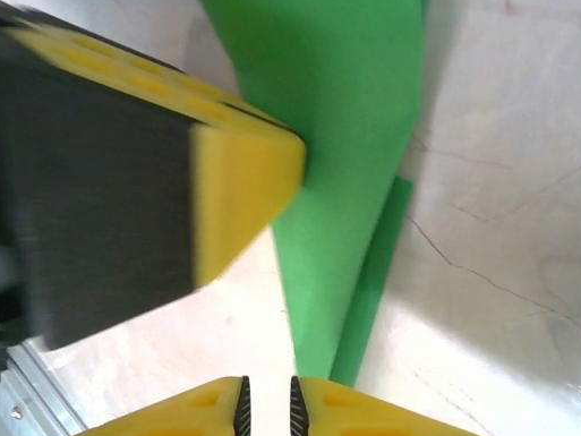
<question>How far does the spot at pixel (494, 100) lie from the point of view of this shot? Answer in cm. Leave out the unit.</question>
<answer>8.8</answer>
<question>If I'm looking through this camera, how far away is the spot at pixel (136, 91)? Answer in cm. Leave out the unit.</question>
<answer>7.8</answer>
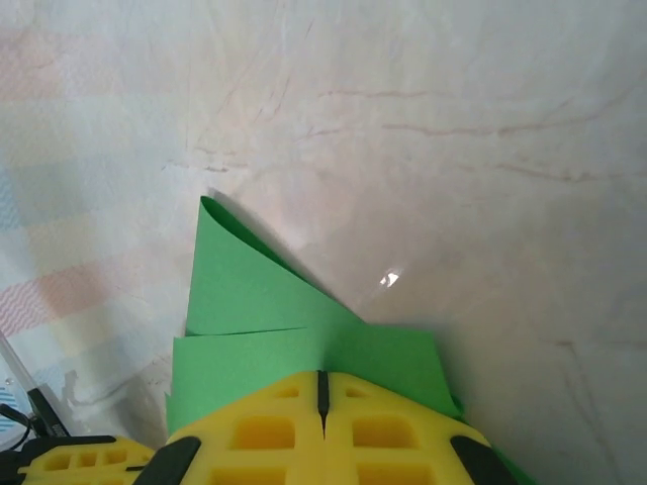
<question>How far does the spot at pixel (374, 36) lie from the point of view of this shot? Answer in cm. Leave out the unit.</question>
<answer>6.0</answer>
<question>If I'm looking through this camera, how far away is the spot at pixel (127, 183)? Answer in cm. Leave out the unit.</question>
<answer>13.3</answer>
